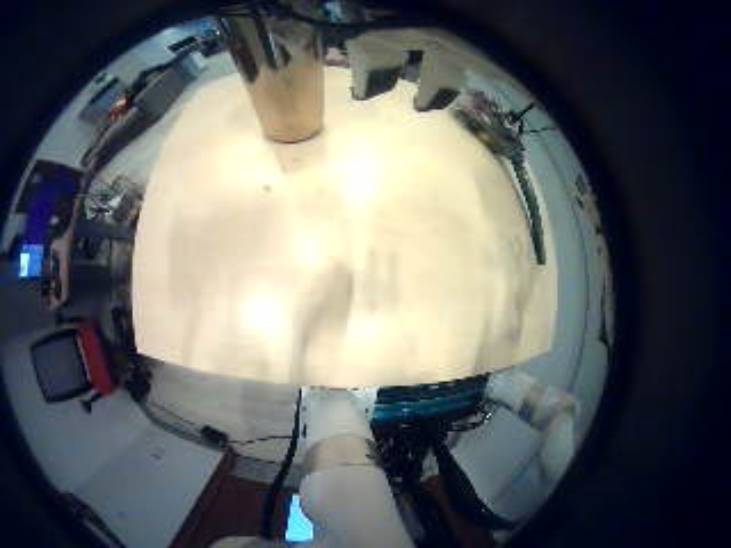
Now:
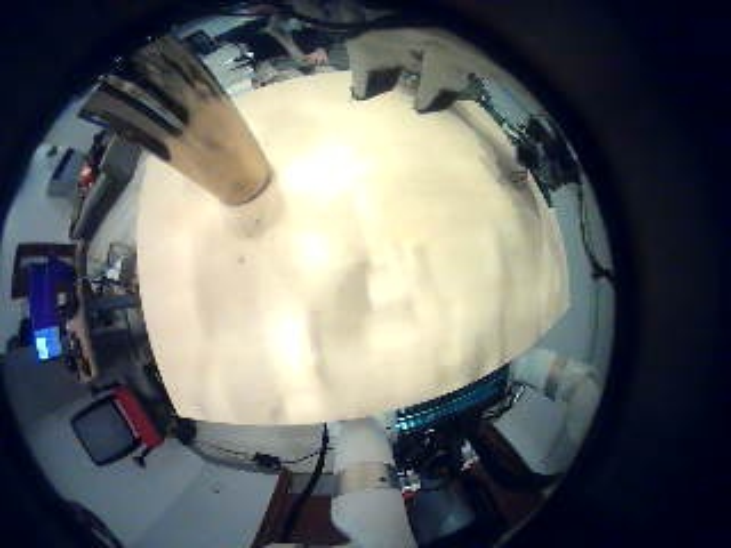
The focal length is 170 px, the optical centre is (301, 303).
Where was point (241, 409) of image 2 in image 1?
[212, 352]
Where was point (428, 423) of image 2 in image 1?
[402, 417]
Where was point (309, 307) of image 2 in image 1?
[324, 249]
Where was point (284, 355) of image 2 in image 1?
[283, 294]
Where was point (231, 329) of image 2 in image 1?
[232, 255]
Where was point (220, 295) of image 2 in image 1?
[231, 217]
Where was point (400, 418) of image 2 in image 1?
[377, 405]
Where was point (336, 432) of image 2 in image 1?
[312, 403]
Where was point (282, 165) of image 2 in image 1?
[332, 126]
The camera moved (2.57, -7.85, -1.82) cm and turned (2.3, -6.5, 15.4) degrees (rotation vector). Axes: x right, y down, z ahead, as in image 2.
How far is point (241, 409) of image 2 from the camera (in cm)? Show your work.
Same point in image 1: (212, 352)
Lens distortion: too large to triangulate
Estimated depth ≈ 27.8 cm
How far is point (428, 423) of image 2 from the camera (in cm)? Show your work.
Same point in image 1: (402, 417)
Lens distortion: too large to triangulate
Estimated depth ≈ 26.7 cm
